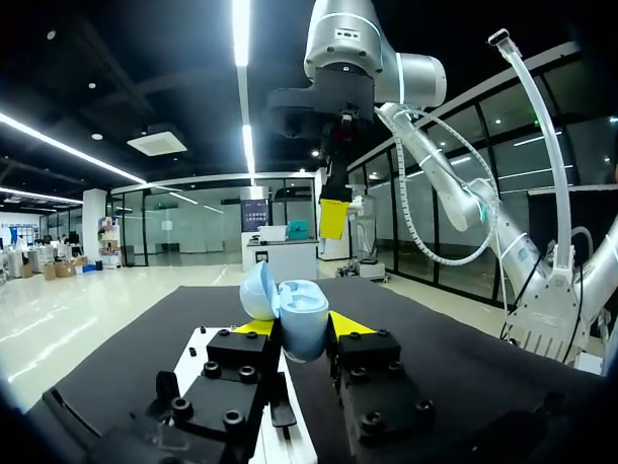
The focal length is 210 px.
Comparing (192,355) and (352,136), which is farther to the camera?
(192,355)

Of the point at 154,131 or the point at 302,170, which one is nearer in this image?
the point at 154,131

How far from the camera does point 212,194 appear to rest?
14.990ft

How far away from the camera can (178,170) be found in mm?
3953

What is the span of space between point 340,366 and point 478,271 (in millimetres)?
2717

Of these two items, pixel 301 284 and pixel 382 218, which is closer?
pixel 301 284

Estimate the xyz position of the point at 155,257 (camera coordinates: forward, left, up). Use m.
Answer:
(4.185, 3.728, -0.618)

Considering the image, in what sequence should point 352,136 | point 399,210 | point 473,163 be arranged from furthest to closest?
point 399,210 > point 473,163 > point 352,136

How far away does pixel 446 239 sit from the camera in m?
2.447

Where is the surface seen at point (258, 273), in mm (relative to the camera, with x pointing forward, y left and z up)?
(105, 25, -21)

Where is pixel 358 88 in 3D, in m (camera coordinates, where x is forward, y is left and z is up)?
(0.175, -0.049, 0.144)

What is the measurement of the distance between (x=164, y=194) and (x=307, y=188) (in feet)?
11.639

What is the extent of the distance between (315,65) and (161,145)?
347.3cm

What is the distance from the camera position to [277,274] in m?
2.534

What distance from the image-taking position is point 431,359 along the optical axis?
226mm

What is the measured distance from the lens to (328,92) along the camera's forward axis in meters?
0.176

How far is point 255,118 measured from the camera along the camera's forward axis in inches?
109.45

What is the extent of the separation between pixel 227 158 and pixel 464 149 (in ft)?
13.311

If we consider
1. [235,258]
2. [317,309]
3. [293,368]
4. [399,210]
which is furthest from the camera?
[235,258]

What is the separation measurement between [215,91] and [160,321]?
2.662 meters

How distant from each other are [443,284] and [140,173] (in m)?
6.153

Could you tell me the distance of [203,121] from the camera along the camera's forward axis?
2560mm

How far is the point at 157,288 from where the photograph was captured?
8.395 ft
